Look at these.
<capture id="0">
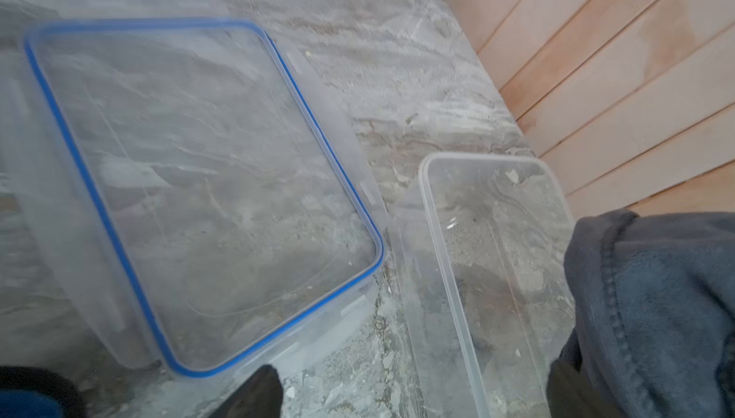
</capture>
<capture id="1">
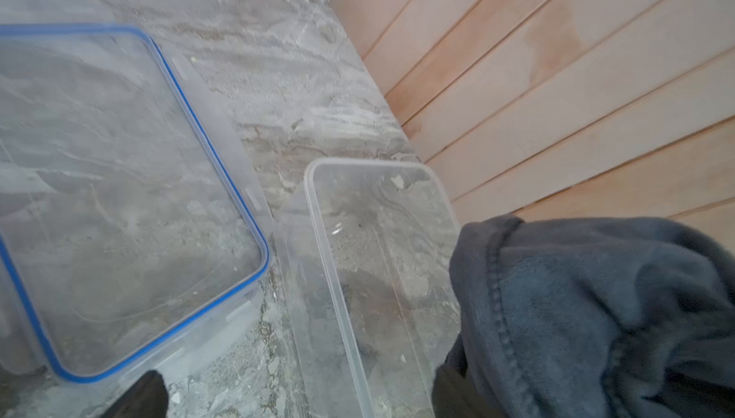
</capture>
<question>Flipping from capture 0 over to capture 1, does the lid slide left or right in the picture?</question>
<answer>Left</answer>
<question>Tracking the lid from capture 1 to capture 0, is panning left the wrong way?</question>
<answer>Yes</answer>
